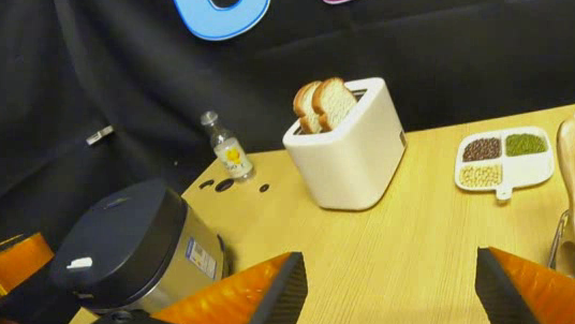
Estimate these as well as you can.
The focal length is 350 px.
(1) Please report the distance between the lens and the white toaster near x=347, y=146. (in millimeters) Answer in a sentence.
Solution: From the viewpoint of this photo, the white toaster near x=347, y=146 is 472 mm away.
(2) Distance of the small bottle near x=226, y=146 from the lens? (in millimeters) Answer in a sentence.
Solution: Looking through the camera, the small bottle near x=226, y=146 is about 746 mm away.
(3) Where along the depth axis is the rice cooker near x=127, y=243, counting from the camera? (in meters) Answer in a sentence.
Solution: The camera sees the rice cooker near x=127, y=243 at a depth of 0.373 m.
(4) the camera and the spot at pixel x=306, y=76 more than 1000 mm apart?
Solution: Nope
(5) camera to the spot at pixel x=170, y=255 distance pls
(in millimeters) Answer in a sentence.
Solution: The spot at pixel x=170, y=255 appears at a camera distance of 386 mm.
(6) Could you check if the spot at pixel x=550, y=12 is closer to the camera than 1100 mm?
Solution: Yep
